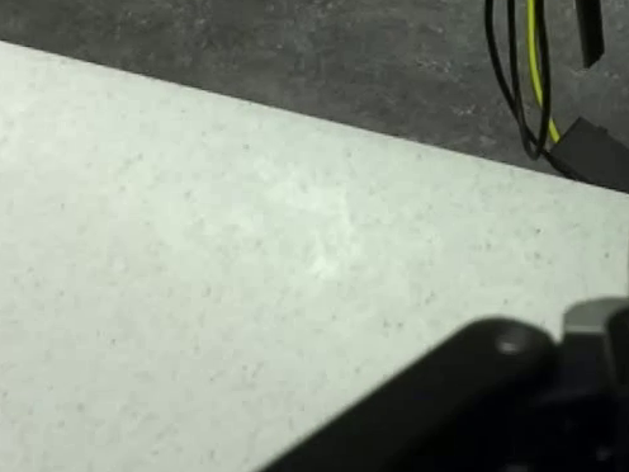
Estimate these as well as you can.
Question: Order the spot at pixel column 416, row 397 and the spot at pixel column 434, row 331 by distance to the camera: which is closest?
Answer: spot at pixel column 416, row 397

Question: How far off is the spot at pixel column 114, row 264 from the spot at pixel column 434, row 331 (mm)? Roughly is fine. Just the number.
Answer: 131

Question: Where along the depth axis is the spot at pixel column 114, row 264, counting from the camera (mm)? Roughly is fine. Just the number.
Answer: 382

